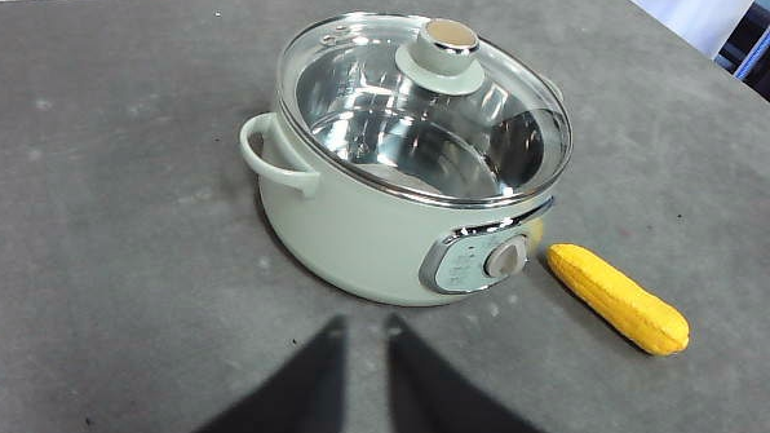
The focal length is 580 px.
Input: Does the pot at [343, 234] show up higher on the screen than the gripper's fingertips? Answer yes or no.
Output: Yes.
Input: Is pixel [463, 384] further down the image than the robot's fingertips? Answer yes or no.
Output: Yes.
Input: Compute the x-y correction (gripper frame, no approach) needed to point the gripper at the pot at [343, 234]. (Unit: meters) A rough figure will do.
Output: Move 0.02 m left and 0.09 m down.
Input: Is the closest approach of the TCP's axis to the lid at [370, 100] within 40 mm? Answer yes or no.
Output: yes
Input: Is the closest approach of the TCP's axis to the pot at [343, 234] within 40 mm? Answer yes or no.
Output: no
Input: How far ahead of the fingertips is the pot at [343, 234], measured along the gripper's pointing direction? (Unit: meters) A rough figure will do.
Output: 0.27 m forward.
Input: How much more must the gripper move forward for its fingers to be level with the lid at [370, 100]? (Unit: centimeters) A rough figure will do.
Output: It's 43 cm.
